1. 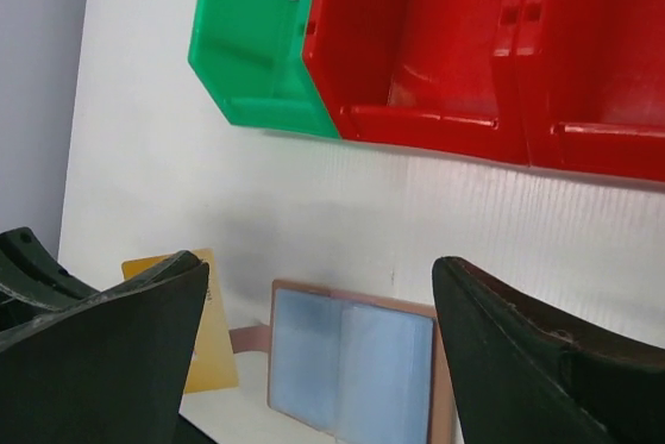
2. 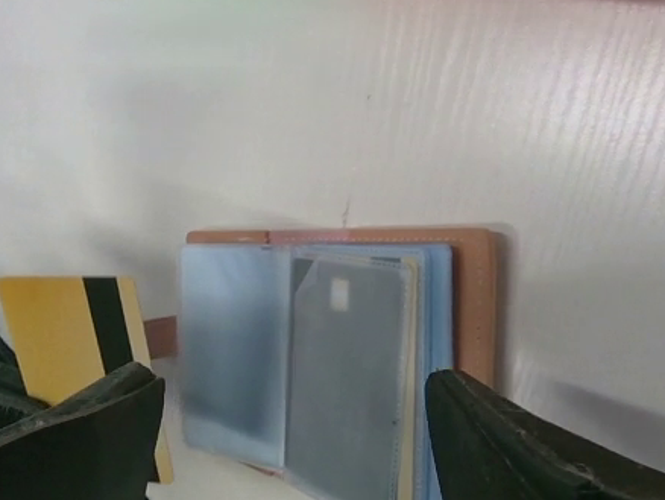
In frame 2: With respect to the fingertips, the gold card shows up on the left side of the frame.
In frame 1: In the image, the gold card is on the left.
